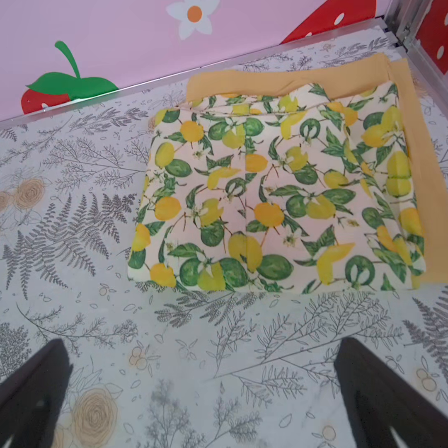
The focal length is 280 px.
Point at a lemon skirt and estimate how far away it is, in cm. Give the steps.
Location: (279, 196)
Opposite edges: (142, 191), (414, 186)
Size in pixels = √((414 − 142)² + (191 − 186)²) = 272 px
Actual size ≈ 22.7 cm
Depth = focal length × actual size / size in pixels = 280 × 22.7 / 272 = 23.4 cm
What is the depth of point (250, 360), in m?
0.228
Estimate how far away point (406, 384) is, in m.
0.072
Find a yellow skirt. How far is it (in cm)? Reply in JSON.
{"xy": [440, 212], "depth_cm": 24.3}
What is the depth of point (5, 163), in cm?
37.1
